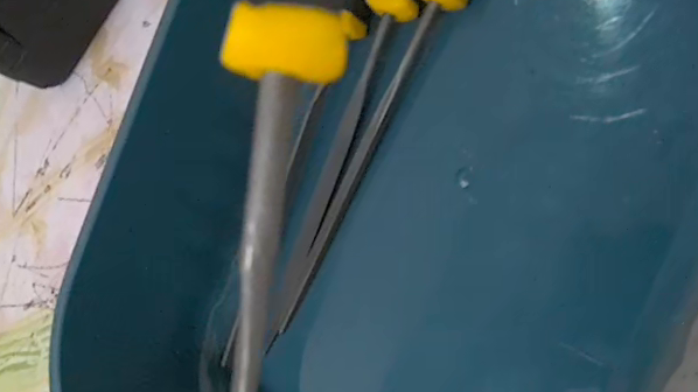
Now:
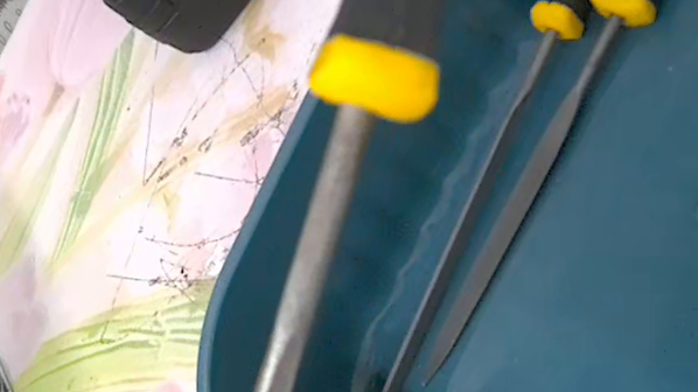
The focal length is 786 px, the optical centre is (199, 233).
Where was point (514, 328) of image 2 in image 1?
[326, 298]
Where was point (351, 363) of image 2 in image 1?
[198, 347]
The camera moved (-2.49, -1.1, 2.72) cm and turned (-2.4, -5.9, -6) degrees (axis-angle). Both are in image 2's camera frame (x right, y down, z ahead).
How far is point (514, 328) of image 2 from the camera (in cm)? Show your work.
Match in image 1: (326, 298)
Lens distortion: small
With the camera's turn undone = (326, 298) rotated by (2.4, 5.9, 6) degrees = (404, 283)
Disparity in x = 404 − 514 = -110 px
Pixels from centre = 404 − 199 = 205 px
Depth = (focal length × move right − pixels from centre × move ahead) ÷ disparity = (786 × (-2.49) − 205 × 2.72) ÷ (-110) = (-1957.14 − 557.6) ÷ (-110) = -2514.74 ÷ (-110) = 22.9 cm
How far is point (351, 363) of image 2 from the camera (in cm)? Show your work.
Match in image 1: (198, 347)
Lens distortion: small, but non-square pixels can throw off triangulation
Estimated depth ≈ 25.8 cm
